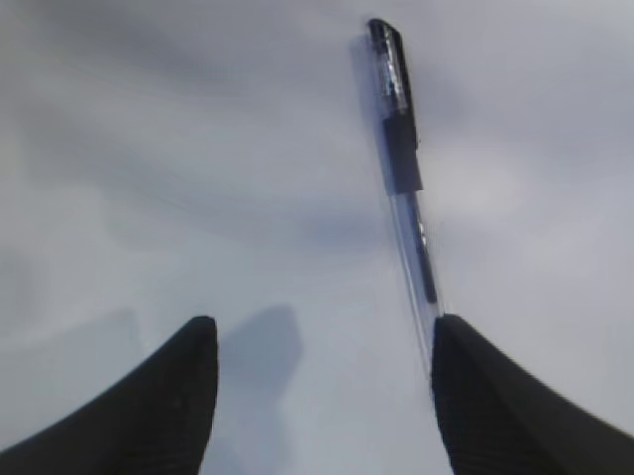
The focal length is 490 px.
**Question:** Can you see whether pixel (x=87, y=107) or pixel (x=616, y=248) is farther from the camera?
**Answer:** Pixel (x=616, y=248).

**Question:** Am I right that pixel (x=192, y=439) is closer to the camera than pixel (x=357, y=87), or not?
**Answer:** Yep.

**Question:** distance camera pixel (x=342, y=42)
**Answer:** 19.3 centimetres.

**Question:** how far away is pixel (x=403, y=44) from the camera in this shot
**Answer:** 19.7 centimetres.

**Question:** What's the depth to pixel (x=281, y=53)?
**Answer:** 18.9 centimetres.

